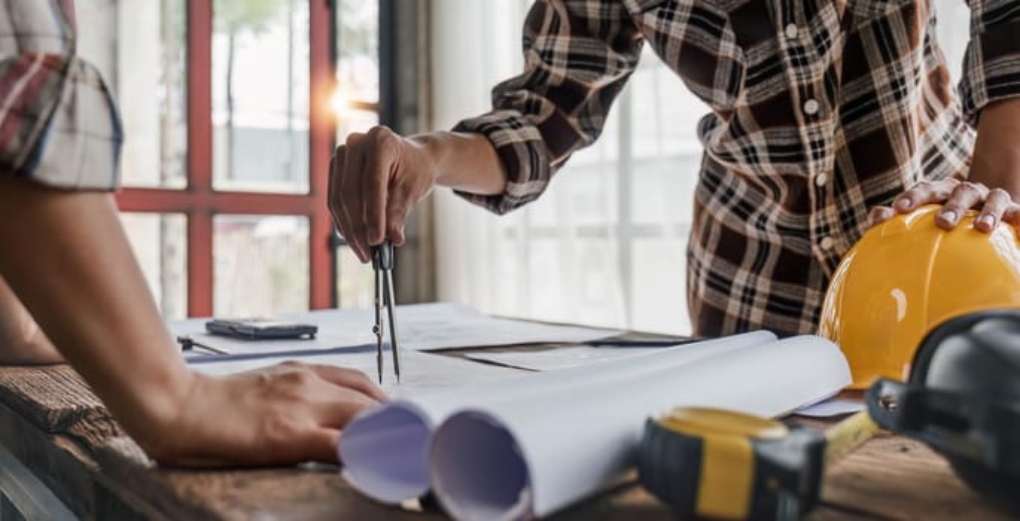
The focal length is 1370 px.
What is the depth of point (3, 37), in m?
1.16
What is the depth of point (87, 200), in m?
1.16
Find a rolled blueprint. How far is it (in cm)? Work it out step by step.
Pixel: (413, 420)
Edges: (341, 459), (770, 334)
Apparent span = √((770 - 341)² + (459 - 334)²) = 447 px
Actual span ≈ 37.0 cm
Depth = focal length × actual span / apparent span = 1370 × 37.0 / 447 = 113.4 cm
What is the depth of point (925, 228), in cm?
143.6
